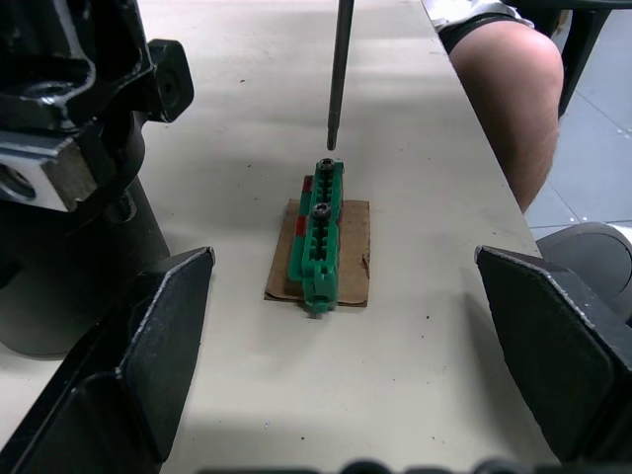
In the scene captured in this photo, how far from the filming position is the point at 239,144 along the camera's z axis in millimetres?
160

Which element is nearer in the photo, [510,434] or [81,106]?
[81,106]

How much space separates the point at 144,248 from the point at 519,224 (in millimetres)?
110

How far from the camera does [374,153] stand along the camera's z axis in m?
0.154

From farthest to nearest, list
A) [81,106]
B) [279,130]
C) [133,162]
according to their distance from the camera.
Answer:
[279,130]
[133,162]
[81,106]

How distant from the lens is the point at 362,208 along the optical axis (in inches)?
4.98

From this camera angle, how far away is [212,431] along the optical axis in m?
0.082

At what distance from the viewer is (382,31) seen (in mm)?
256

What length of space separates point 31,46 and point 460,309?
10.2 cm

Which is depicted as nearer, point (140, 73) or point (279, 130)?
point (140, 73)

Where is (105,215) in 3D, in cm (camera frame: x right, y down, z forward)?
(-4.1, -0.4, 7.6)

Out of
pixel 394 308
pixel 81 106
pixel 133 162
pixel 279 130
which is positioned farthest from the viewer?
pixel 279 130

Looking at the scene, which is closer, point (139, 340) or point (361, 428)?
point (139, 340)

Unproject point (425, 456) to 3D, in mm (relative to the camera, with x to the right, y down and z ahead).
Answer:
(23, 45, 78)

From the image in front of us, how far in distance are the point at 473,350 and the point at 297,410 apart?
4.4 centimetres

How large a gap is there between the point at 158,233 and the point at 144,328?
0.048 metres

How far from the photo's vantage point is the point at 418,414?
0.275ft

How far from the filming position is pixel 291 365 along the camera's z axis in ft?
0.302

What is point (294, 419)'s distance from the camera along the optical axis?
84 millimetres

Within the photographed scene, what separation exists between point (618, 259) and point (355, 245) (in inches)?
8.76

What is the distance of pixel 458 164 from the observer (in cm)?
14.7

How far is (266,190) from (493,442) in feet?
0.328

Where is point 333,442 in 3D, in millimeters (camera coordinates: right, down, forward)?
(4, 44, 80)
